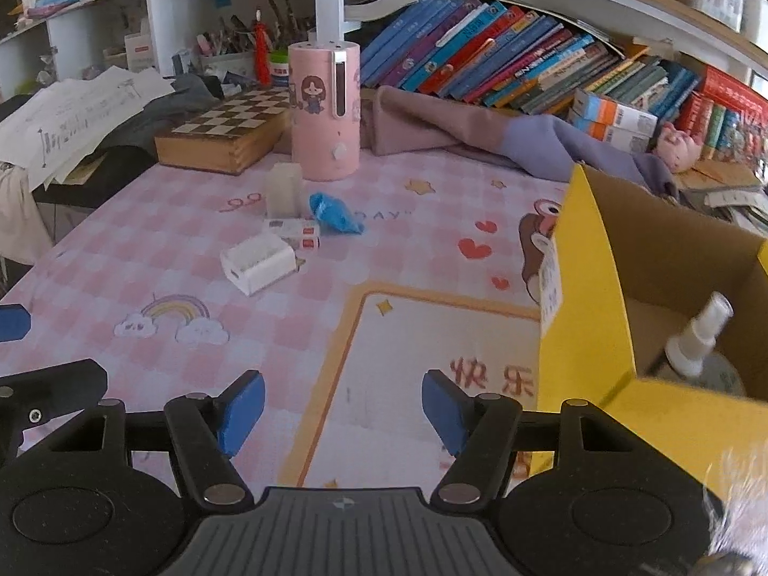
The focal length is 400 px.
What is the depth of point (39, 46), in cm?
79.7
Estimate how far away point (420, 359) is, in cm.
28.4
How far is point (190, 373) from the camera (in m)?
0.27
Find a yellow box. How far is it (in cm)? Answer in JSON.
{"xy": [632, 265], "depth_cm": 30.5}
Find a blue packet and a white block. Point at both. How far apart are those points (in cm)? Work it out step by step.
Blue packet: at (328, 209), depth ≈ 37.4 cm
White block: at (260, 260), depth ≈ 32.6 cm
Gap across the image ≈ 7.4 cm
Depth gap = 37.4 - 32.6 = 4.8 cm
Straight-line distance = √(gap across the image² + depth gap²) = √(7.4² + 4.8²) = 8.8 cm
